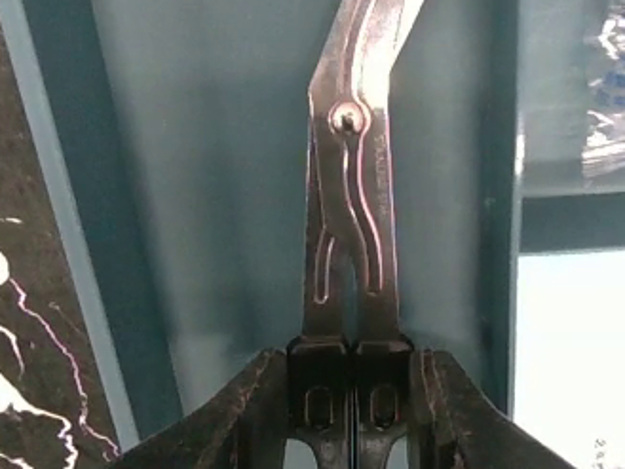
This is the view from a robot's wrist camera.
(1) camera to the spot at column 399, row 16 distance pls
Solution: Roughly 5.1 inches.
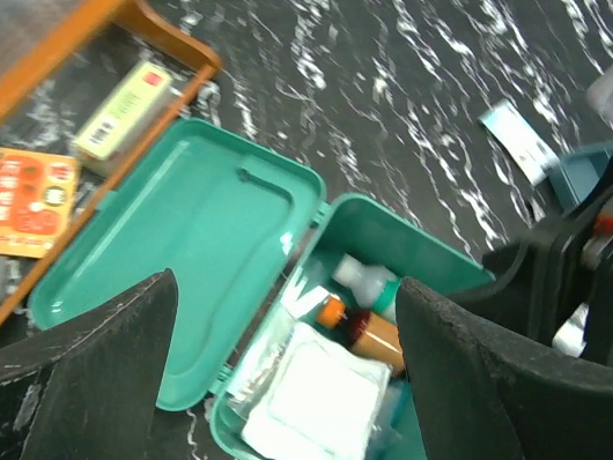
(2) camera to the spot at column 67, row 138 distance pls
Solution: Roughly 18.2 inches.
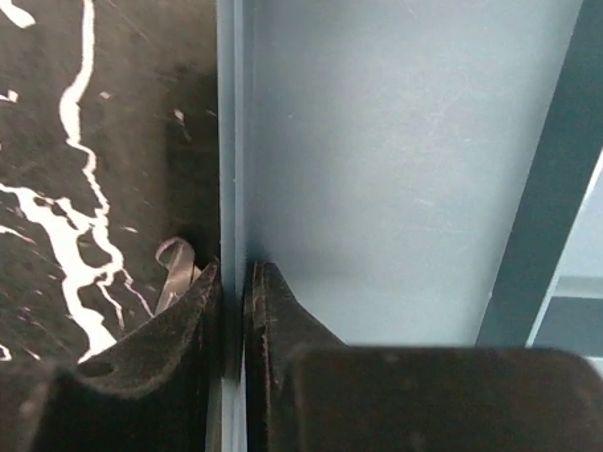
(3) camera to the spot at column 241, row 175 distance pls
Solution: Roughly 4.7 inches.
